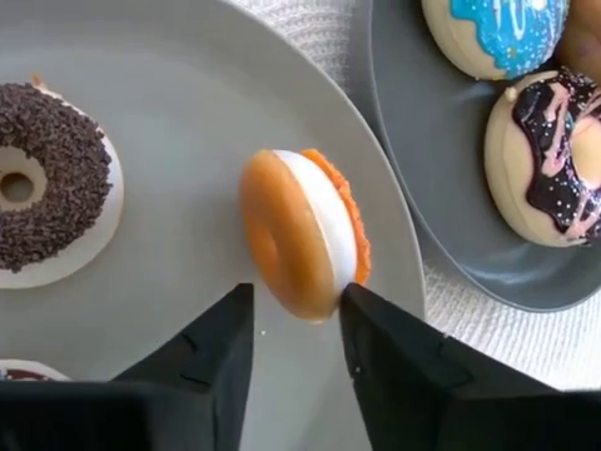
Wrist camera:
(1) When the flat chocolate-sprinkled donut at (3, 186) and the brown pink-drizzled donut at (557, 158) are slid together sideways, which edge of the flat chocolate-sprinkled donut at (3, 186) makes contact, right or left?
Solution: right
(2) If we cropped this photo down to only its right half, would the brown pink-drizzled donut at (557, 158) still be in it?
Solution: yes
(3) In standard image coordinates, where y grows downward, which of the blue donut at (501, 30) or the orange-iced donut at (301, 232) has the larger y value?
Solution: the orange-iced donut
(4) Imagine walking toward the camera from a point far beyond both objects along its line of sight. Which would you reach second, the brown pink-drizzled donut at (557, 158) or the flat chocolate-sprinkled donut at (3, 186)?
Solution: the flat chocolate-sprinkled donut
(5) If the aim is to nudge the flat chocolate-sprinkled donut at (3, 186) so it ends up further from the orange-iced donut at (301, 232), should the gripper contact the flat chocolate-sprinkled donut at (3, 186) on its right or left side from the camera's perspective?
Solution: right
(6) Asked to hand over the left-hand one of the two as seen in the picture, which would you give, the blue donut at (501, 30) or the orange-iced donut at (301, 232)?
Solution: the orange-iced donut
